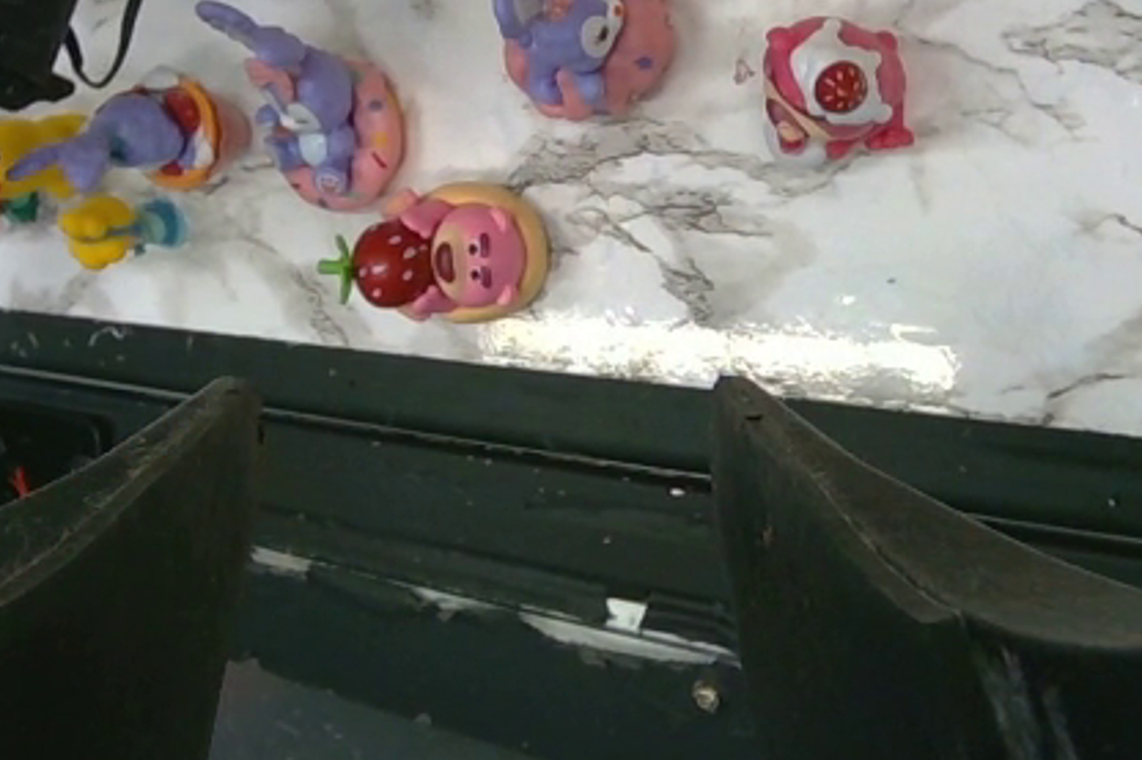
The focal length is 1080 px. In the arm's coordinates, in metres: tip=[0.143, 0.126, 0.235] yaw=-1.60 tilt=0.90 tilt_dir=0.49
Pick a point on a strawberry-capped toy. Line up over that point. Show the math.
Strawberry-capped toy: at (833, 72)
Going straight down, the gripper lands at: (883, 246)
Offset right in the picture ≈ 0.002 m
Offset up in the picture ≈ 0.051 m
Picture right, in the arm's axes = (cos(yaw), sin(yaw)) = (cos(-1.60), sin(-1.60)) = (-0.029, -1.000)
Picture up, in the arm's axes = (-sin(yaw), cos(yaw)) = (1.000, -0.029)
Move = offset right × picture right + offset up × picture up = 0.002 × (-0.029, -1.000) + 0.051 × (1.000, -0.029) = (0.051, -0.003) m
Target = tip + move = (0.143, 0.126) + (0.051, -0.003) = (0.194, 0.123) m
Length of the move = √(0.051² + (-0.003)²) = 0.051 m
Lined up already (within 0.02 m)? 0.051 ≥ 0.02, so no
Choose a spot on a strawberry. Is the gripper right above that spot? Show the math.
Strawberry: at (388, 264)
Going straight down, the gripper lands at: (883, 246)
Offset right in the picture ≈ -0.155 m
Offset up in the picture ≈ -0.010 m
Picture right, in the arm's axes = (cos(yaw), sin(yaw)) = (cos(-1.60), sin(-1.60)) = (-0.029, -1.000)
Picture up, in the arm's axes = (-sin(yaw), cos(yaw)) = (1.000, -0.029)
Move = offset right × picture right + offset up × picture up = -0.155 × (-0.029, -1.000) + (-0.010) × (1.000, -0.029) = (-0.006, 0.155) m
Target = tip + move = (0.143, 0.126) + (-0.006, 0.155) = (0.137, 0.281) m
Length of the move = √((-0.006)² + 0.155²) = 0.155 m
Lined up (within 0.02 m)? 0.155 ≥ 0.02, so no
